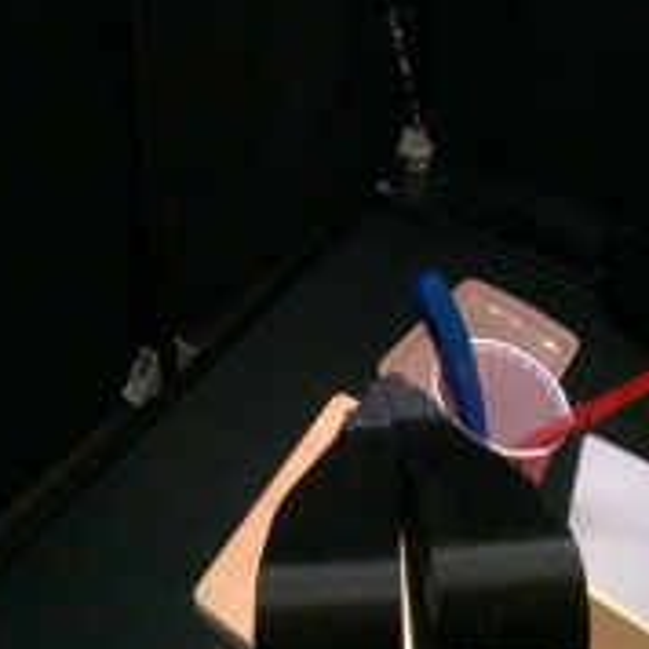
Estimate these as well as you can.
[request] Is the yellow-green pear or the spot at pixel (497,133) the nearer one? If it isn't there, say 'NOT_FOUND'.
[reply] NOT_FOUND
